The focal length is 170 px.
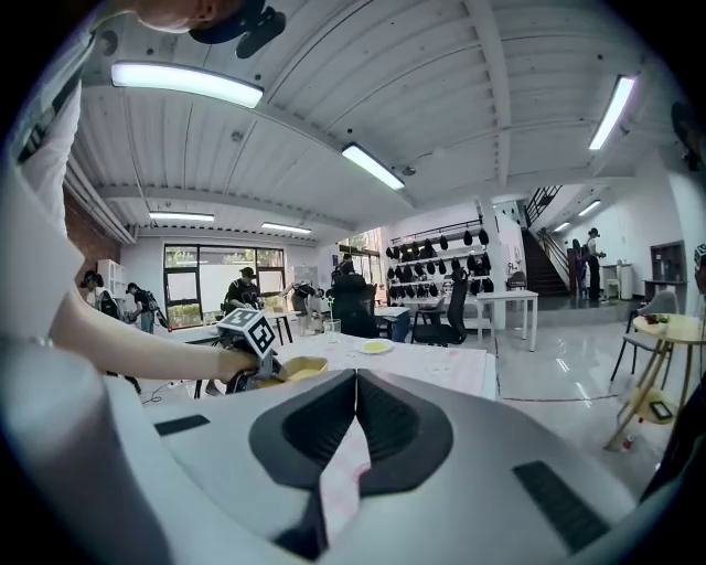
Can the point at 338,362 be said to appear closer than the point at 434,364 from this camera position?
No

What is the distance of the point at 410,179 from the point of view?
273.5cm

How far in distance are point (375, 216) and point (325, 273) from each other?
254.7 cm

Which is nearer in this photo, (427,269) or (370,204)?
(427,269)

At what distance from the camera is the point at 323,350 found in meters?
0.69

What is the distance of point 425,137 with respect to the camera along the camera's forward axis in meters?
1.71

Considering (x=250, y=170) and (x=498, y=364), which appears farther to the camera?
(x=250, y=170)

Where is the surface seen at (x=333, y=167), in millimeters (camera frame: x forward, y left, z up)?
(2307, 327, 1878)

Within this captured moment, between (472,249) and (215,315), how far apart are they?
20.218ft

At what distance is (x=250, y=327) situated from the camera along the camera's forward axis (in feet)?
0.86

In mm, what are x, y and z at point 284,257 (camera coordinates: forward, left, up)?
(5221, 2321, 920)

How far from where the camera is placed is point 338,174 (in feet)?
8.27

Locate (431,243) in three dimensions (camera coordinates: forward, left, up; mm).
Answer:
(2959, -1479, 805)

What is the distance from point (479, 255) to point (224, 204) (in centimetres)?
459.4

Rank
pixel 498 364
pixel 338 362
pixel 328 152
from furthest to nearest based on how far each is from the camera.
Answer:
1. pixel 328 152
2. pixel 498 364
3. pixel 338 362

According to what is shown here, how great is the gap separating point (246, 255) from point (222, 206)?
1970mm

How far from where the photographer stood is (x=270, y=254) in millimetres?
4960

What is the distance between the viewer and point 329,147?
5.425 feet

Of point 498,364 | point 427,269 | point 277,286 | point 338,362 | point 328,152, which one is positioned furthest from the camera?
point 277,286

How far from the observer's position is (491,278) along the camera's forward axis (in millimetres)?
2481

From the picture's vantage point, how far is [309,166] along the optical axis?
86.90 inches

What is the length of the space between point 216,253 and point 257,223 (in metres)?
1.49

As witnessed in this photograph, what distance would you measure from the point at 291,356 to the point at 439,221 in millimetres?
6181
